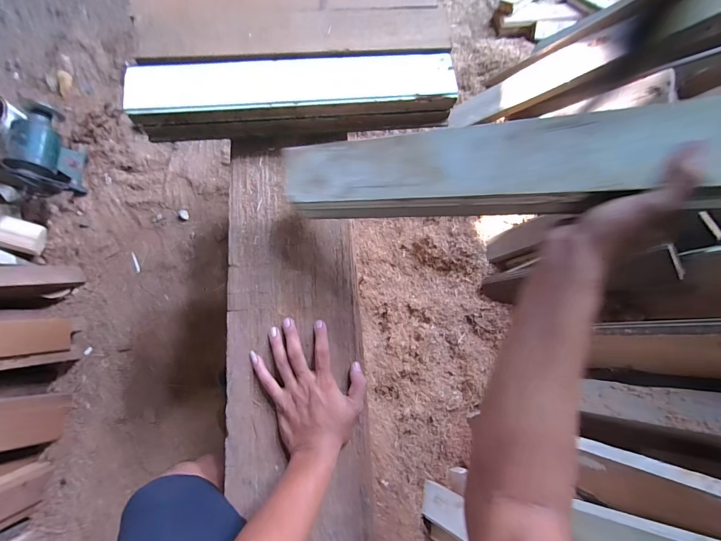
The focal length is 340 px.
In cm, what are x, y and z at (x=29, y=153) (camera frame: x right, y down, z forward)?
(-103.7, -36.8, 106.3)

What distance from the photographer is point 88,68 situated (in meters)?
1.342

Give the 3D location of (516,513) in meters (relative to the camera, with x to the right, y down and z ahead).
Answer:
(0.138, 0.214, 0.299)

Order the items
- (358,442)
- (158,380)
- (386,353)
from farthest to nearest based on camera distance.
(158,380), (386,353), (358,442)

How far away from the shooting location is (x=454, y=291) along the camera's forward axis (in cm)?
103.4

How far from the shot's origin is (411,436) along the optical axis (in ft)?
2.835

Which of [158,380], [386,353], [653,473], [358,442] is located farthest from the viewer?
[158,380]

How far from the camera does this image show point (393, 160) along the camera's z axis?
1.345ft

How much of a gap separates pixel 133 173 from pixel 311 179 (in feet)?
3.707

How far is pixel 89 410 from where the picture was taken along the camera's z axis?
1.057m

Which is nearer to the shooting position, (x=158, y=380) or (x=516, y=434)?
(x=516, y=434)

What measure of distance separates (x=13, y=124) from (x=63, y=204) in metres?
0.264

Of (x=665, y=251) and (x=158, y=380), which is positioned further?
(x=158, y=380)

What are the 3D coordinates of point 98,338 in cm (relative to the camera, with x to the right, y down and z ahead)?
(-86.4, 22.4, 112.1)

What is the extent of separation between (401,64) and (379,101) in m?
0.074

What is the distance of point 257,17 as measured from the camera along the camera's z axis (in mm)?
542

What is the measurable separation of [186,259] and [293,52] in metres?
0.906

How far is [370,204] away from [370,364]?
2.030 feet

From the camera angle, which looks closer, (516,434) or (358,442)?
(516,434)

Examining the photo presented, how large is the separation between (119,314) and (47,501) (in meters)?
0.568

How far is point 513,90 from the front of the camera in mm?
1061

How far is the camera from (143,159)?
1263mm

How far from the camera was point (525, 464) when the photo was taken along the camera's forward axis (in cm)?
31.5
